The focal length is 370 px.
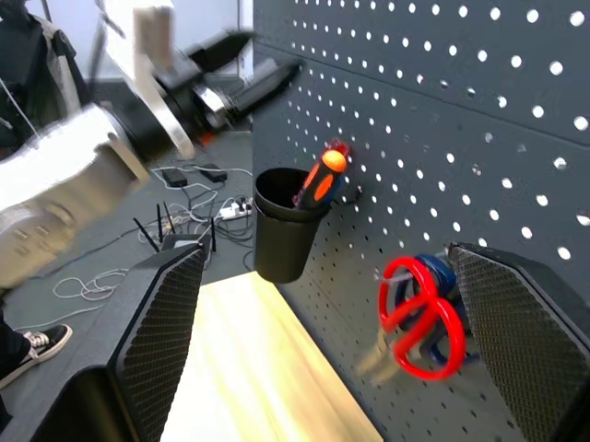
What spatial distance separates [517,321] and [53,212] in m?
0.254

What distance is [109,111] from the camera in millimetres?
245

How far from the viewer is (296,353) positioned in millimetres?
539

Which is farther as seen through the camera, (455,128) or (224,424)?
(224,424)

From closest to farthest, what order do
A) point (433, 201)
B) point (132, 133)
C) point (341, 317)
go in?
point (132, 133) → point (433, 201) → point (341, 317)

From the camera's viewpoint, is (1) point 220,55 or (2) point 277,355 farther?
(2) point 277,355

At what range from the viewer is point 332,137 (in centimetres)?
39.1

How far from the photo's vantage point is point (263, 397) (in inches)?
18.73

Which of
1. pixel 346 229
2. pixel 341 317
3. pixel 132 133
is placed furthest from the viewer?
pixel 341 317

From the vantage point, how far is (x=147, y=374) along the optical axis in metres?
0.067

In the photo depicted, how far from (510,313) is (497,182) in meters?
0.178

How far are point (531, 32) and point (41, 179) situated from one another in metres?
0.296

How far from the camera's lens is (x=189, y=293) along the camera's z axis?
0.301 ft

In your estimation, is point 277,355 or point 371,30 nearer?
point 371,30

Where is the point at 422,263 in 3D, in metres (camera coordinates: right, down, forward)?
(0.091, 0.030, 0.251)

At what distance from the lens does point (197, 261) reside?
3.88 inches

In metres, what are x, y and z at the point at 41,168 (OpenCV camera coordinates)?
(-0.159, -0.034, 0.229)

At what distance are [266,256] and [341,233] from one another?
3.56 inches

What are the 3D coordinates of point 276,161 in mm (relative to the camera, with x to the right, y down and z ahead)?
(-23, -90, 557)

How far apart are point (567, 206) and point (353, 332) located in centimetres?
30.4

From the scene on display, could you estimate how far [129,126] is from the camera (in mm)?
242

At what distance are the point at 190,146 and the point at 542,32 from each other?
0.719 ft

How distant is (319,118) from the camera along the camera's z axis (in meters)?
0.408
